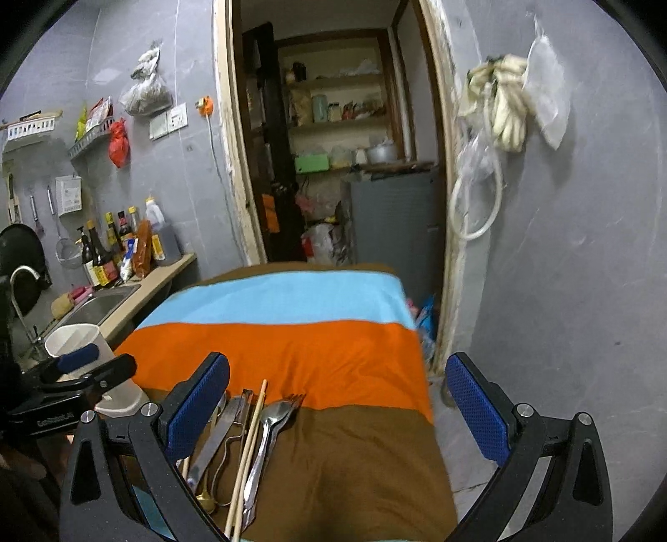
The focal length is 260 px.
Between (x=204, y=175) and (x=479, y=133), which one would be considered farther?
(x=204, y=175)

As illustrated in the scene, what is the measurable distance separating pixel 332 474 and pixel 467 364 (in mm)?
179

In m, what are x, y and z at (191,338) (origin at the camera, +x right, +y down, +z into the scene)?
(-0.244, 0.097, 0.377)

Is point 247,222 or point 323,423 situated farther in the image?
point 247,222

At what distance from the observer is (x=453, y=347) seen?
1026 millimetres

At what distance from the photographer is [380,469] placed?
18.6cm

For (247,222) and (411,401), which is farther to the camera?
(247,222)

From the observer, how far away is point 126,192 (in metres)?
0.718

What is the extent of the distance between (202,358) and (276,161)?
143.1cm

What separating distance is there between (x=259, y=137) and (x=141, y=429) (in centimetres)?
166.2

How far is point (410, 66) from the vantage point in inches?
46.94

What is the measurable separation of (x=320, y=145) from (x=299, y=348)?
1.917m

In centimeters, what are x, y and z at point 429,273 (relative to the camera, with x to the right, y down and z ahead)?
(49.3, -3.9, 129.0)

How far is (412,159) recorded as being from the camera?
1.665 metres

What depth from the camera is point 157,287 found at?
626mm

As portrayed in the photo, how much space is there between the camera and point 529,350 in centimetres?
55.9

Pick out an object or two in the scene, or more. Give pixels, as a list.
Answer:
- holder (79,338)

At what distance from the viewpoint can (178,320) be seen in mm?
422
